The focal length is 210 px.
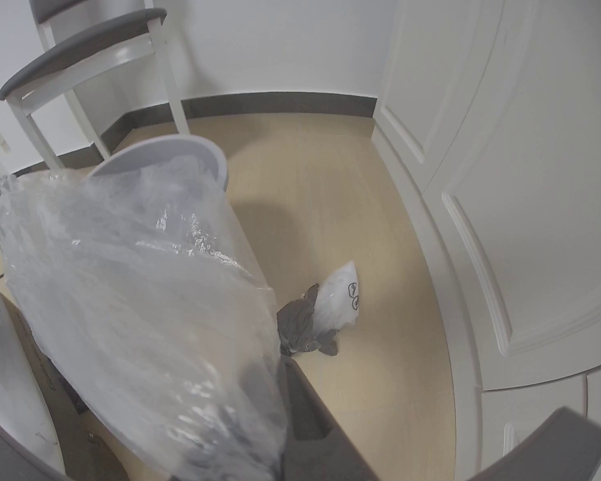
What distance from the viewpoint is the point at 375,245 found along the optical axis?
1.522 feet

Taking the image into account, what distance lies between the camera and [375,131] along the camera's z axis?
0.700 m

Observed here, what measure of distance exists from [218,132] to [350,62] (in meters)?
0.577

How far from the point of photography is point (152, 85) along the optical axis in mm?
634

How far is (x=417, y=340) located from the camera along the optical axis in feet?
1.149

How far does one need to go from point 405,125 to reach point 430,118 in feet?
0.348

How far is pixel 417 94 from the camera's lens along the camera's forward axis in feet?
1.358

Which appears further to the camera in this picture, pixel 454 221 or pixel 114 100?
pixel 114 100

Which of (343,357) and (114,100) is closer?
(343,357)

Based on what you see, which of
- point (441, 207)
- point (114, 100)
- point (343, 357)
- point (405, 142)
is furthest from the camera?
point (114, 100)

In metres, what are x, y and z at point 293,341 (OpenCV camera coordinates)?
(-0.006, 0.115, 0.225)

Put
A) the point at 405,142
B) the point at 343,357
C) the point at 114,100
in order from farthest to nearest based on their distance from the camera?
the point at 114,100 → the point at 405,142 → the point at 343,357

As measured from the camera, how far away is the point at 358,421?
26.7 cm

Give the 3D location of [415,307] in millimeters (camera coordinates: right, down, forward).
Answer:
(233, 131, 388)

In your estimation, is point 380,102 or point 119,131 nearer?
point 380,102

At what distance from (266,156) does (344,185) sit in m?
0.255

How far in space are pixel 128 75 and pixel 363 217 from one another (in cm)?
107.2

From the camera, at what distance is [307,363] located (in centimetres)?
31.4

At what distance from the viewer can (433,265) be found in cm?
41.9

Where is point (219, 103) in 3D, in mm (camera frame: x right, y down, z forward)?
(-327, -592, 762)

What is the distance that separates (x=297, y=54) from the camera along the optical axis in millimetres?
636

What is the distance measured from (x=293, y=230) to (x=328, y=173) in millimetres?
236

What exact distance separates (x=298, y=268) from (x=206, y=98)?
82.7 cm
